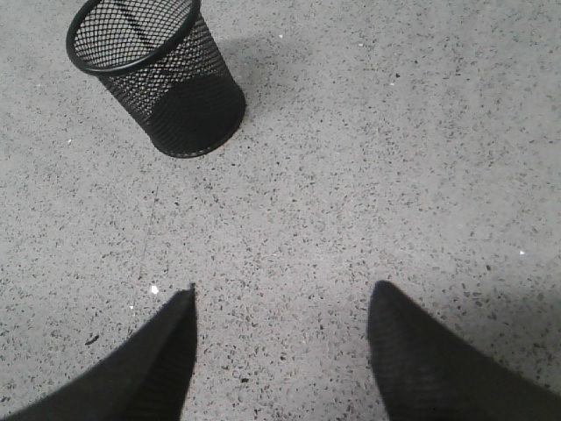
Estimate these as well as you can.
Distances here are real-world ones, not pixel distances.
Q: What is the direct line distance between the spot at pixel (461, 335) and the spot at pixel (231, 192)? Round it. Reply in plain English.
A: Measured point to point, the spot at pixel (461, 335) and the spot at pixel (231, 192) are 7 inches apart.
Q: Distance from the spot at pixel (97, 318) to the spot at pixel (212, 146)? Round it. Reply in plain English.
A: The distance from the spot at pixel (212, 146) to the spot at pixel (97, 318) is 6 inches.
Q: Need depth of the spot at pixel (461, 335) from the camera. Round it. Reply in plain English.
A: The spot at pixel (461, 335) appears at a camera distance of 9 inches.
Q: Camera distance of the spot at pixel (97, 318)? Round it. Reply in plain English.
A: The estimated depth of the spot at pixel (97, 318) from the camera is 11 inches.
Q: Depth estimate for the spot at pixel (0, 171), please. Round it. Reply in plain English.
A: The camera depth at the spot at pixel (0, 171) is 15 inches.
